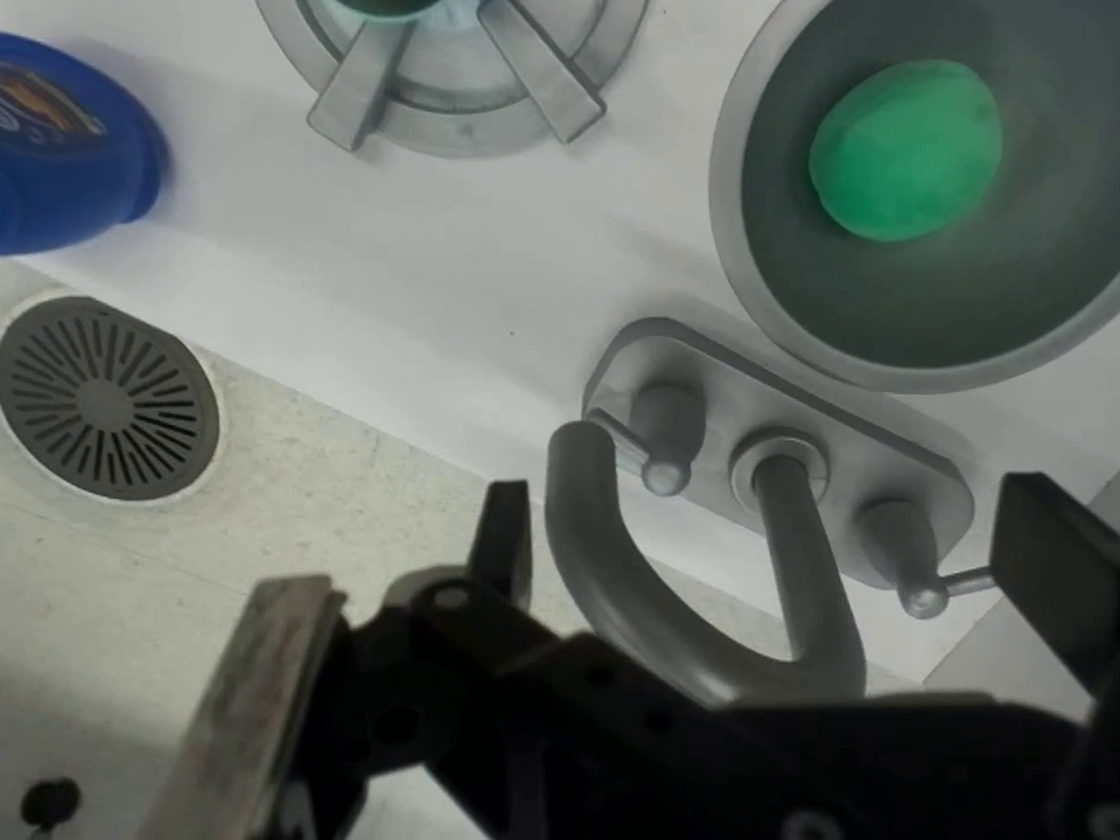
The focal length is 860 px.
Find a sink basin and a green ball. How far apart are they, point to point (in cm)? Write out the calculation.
Sink basin: pixel (1079, 280), depth ≈ 31.2 cm
Green ball: pixel (910, 153), depth ≈ 30.3 cm
Offset across the image ≈ 7.8 cm
Depth offset = 31.2 − 30.3 = 0.9 cm
Distance = √(offset across the image² + depth offset²) = √(7.8² + 0.9²) = 7.9 cm
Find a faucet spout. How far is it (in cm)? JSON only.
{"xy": [624, 589], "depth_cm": 19.2}
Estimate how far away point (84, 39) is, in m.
0.307
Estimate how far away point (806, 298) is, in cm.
32.7
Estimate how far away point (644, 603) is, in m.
0.190
